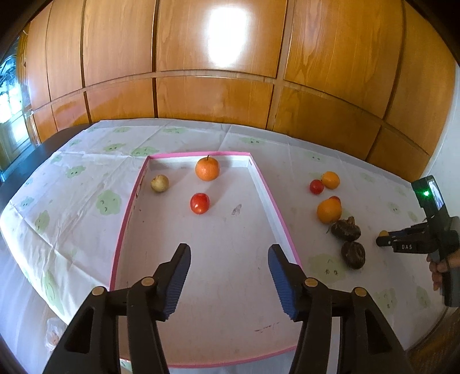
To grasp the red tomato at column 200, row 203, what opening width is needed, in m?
I'd estimate 0.026 m.

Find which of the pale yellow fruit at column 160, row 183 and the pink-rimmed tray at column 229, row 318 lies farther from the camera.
The pale yellow fruit, by depth.

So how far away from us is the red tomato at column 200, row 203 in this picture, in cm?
Looks like 22.2 cm.

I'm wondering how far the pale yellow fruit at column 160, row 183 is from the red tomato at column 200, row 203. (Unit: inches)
About 2.8 in.

